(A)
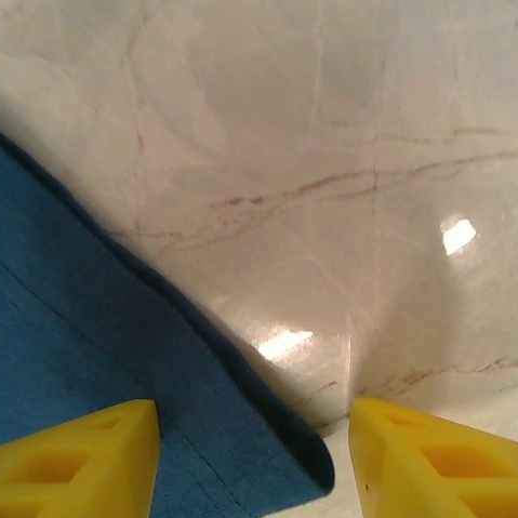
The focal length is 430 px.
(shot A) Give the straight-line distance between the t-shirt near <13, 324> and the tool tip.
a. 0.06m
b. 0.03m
a.
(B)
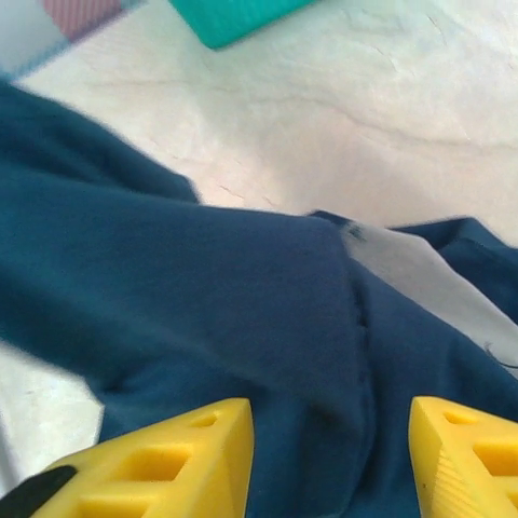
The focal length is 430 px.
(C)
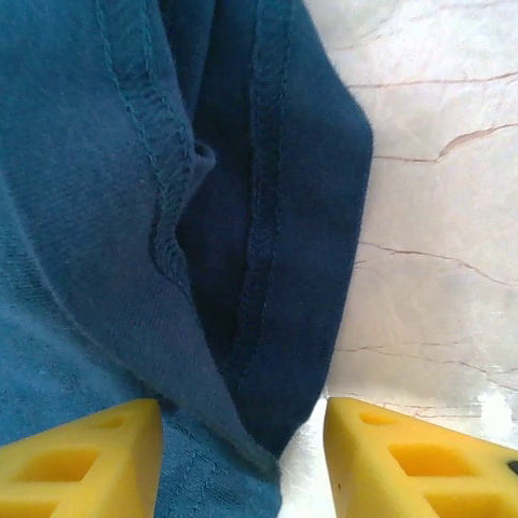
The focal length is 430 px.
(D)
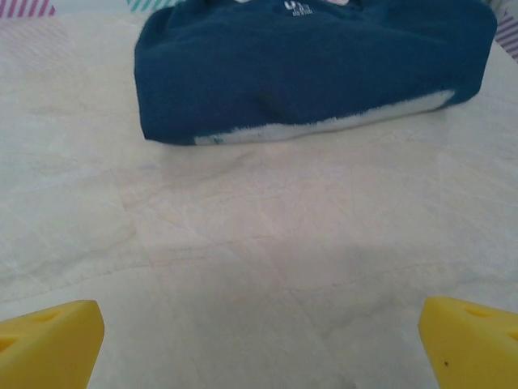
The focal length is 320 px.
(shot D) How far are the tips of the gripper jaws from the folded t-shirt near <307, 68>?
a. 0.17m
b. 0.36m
a.
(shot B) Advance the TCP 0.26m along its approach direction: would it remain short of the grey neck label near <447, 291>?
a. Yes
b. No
b.
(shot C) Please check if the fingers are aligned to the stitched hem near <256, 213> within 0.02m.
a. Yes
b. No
b.
